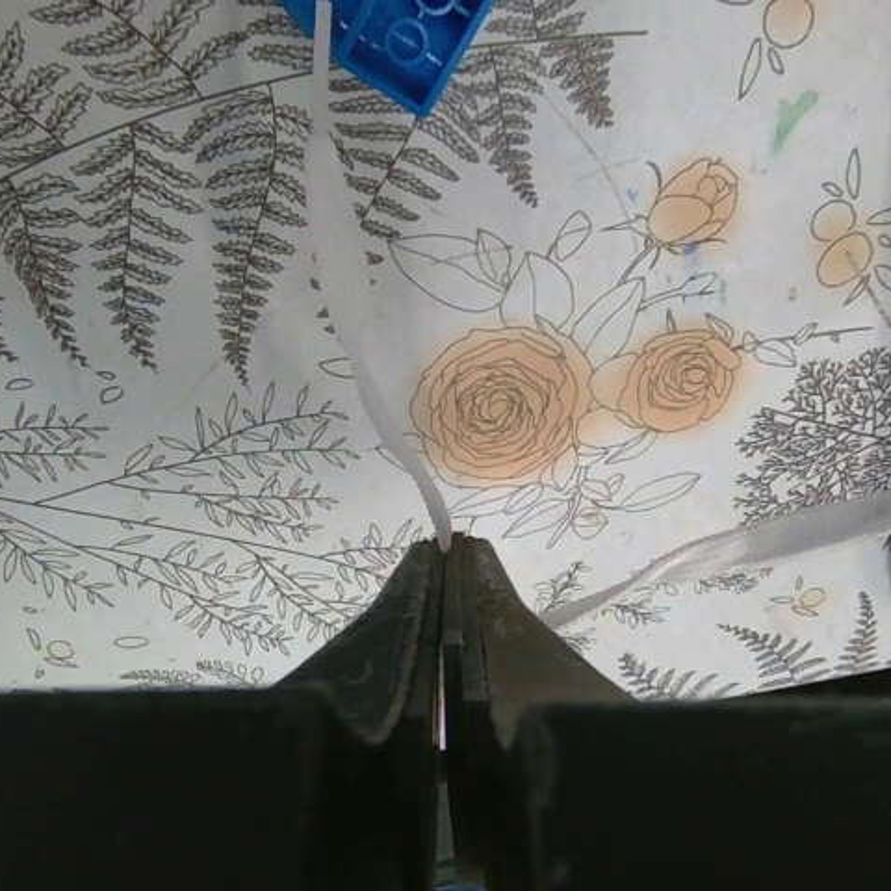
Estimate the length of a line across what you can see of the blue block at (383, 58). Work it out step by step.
Actual span ≈ 1.8 cm
Endpoints: (335, 58), (461, 58)
Span in pixels = 461 - 335 = 126 px
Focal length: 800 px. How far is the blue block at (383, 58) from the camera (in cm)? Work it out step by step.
Distance from the camera = focal length × actual span / span in pixels = 800 × 1.8 / 126 = 11.4 cm
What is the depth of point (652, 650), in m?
0.229
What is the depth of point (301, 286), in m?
0.154
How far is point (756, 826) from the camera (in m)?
0.030
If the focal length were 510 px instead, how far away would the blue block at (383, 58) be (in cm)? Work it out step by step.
Distance from the camera = focal length × actual span / span in pixels = 510 × 1.8 / 126 = 7.3 cm
